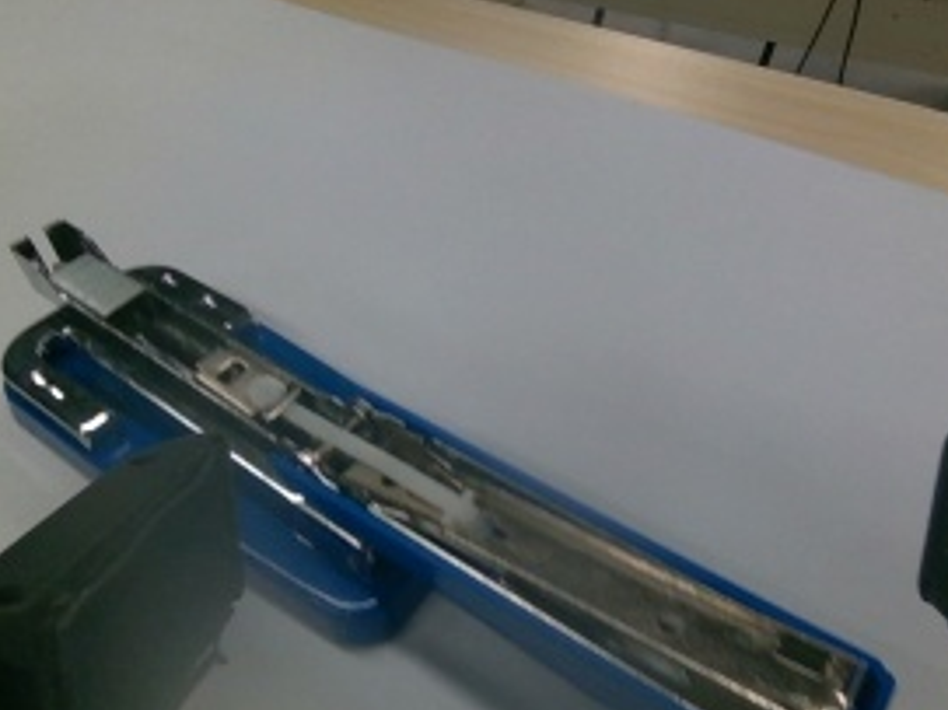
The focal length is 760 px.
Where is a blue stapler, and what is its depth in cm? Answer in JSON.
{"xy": [390, 515], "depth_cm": 13.9}
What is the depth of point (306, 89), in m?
0.32
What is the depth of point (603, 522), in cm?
13.4
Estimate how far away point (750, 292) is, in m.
0.23
